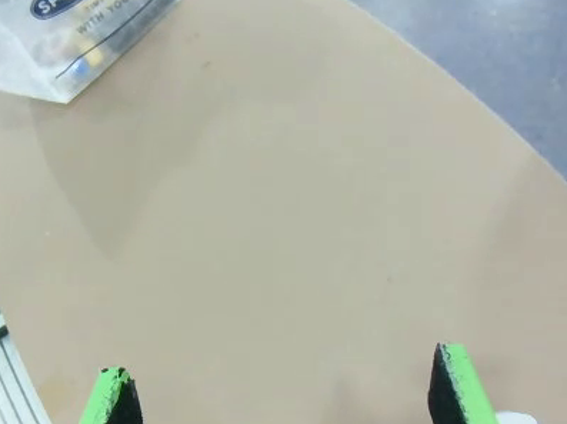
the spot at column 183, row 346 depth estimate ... 20.1 inches
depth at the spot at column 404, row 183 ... 20.5 inches
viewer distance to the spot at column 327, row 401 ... 18.0 inches
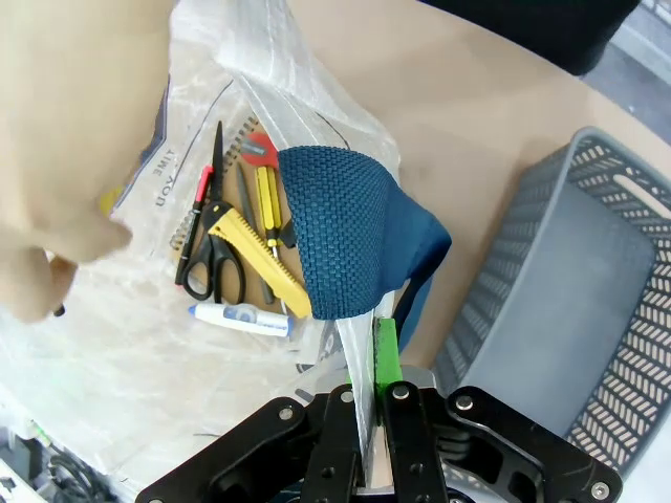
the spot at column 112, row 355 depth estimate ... 16.6 inches
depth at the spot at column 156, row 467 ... 17.0 inches
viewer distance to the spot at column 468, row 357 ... 10.8 inches
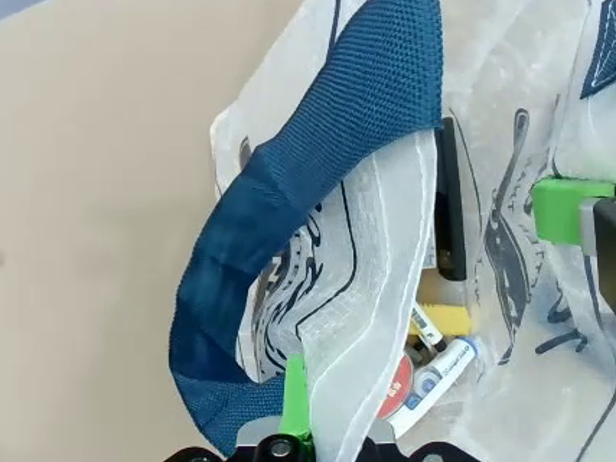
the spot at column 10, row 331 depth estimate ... 13.9 inches
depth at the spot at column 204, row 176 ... 14.9 inches
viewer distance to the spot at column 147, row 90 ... 14.8 inches
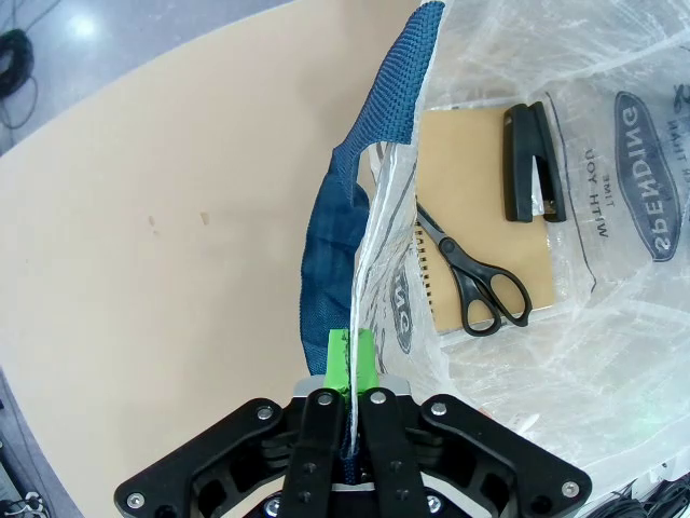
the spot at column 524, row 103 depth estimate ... 12.9 inches
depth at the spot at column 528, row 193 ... 12.8 inches
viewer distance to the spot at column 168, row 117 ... 14.0 inches
